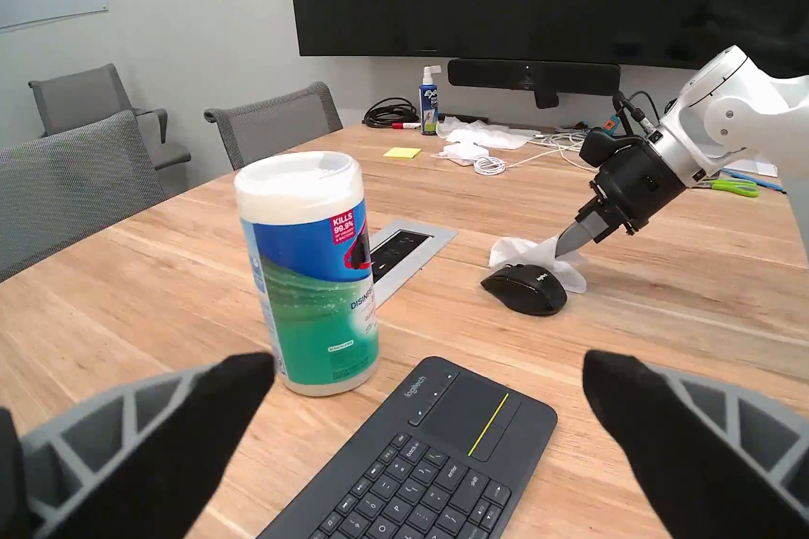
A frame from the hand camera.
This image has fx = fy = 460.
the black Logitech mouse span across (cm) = 8.2
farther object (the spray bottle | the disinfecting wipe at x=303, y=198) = spray bottle
